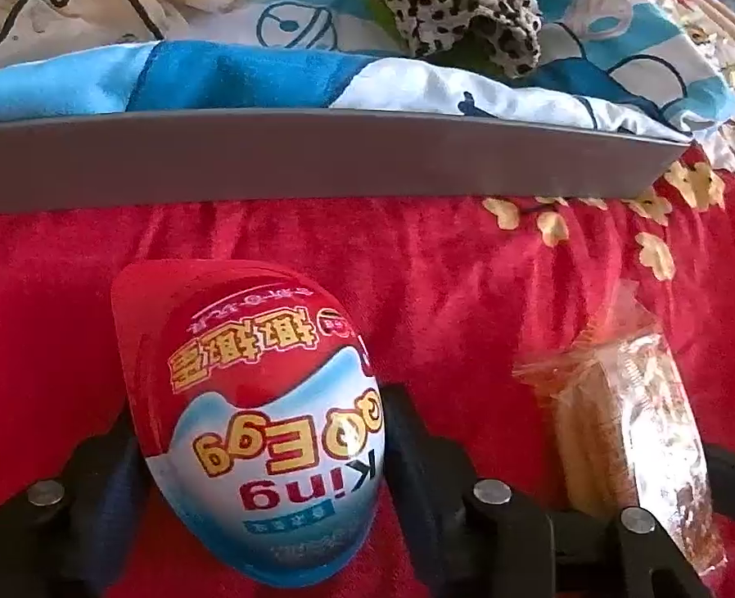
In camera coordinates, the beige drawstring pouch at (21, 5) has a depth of 10 cm.
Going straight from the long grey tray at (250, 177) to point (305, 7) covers 10 cm.
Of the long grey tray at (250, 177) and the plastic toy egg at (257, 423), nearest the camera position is the plastic toy egg.
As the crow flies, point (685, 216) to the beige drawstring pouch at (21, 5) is 26 cm.
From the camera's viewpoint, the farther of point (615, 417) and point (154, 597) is point (615, 417).
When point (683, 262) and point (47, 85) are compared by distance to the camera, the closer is point (47, 85).
